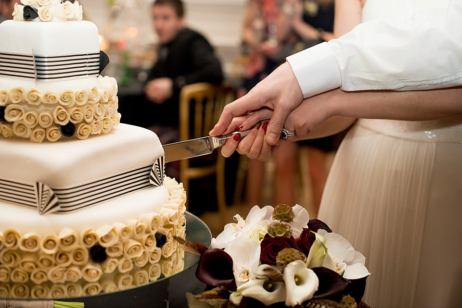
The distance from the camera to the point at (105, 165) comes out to 108.8 cm.
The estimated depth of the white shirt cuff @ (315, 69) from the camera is 117.2 cm.
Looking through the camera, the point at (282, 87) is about 120.2 cm away.
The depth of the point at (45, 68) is 109.7 cm.
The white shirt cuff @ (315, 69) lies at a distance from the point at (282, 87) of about 6.7 cm.
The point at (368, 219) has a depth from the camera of 136.2 cm.
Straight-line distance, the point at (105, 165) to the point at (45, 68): 18.0 cm.
